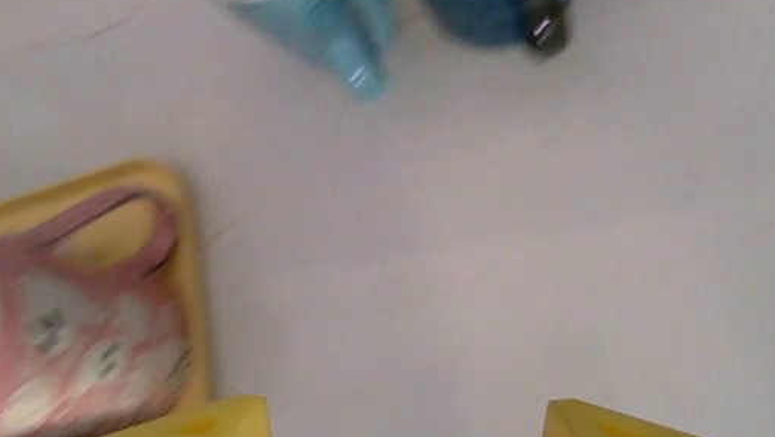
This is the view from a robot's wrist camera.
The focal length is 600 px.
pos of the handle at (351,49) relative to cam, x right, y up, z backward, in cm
-1.9, 6.6, -24.9
